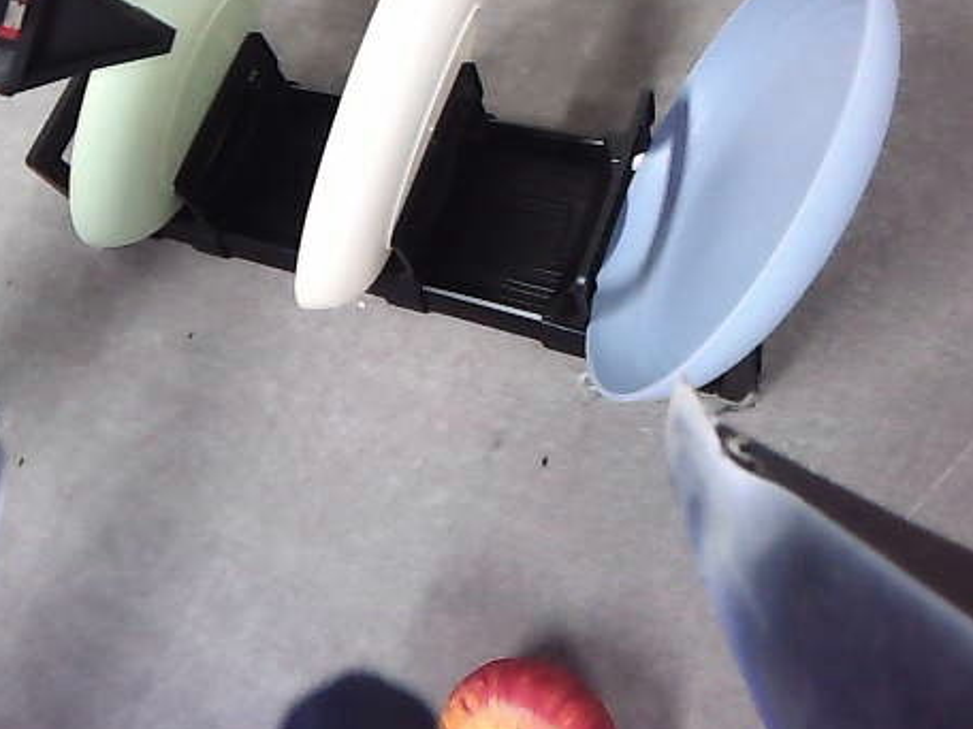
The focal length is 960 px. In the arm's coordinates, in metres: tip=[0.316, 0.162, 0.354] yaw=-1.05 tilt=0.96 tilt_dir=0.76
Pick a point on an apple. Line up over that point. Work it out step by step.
Apple: at (532, 710)
Going straight down, the gripper lands at: (569, 687)
Gap right in the picture: about -0.014 m
Gap up in the picture: about -0.008 m
Picture right, in the arm's axes = (cos(yaw), sin(yaw)) = (cos(-1.05), sin(-1.05)) = (0.498, -0.867)
Picture up, in the arm's axes = (-sin(yaw), cos(yaw)) = (0.867, 0.498)
Move = gap right * picture right + gap up * picture up = -0.014 * (0.498, -0.867) + (-0.008) * (0.867, 0.498) = (-0.014, 0.008) m
New position = tip + move = (0.316, 0.162) + (-0.014, 0.008) = (0.302, 0.170) m
Distance to move = sqrt((-0.014)^2 + 0.008^2) = 0.016 m
Lined up to begin with (within 0.02 m)? 0.016 < 0.02, so yes
